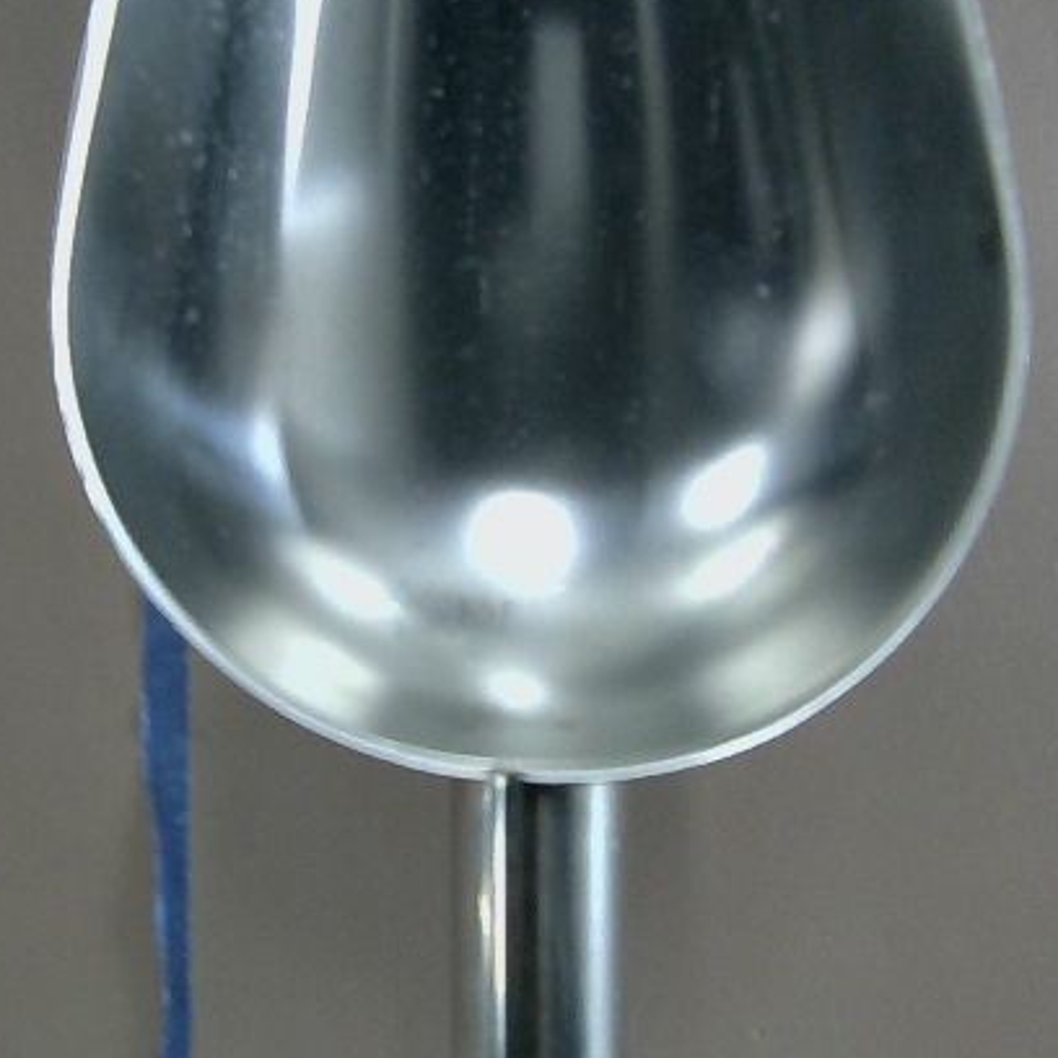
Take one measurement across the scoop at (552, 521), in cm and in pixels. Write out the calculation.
Physical size ≈ 8.6 cm
Endpoints: (105, 521), (978, 521)
Apparent size = 978 − 105 = 873 px
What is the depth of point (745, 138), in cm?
14.2
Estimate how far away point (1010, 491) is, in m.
0.240
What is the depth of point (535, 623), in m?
0.132
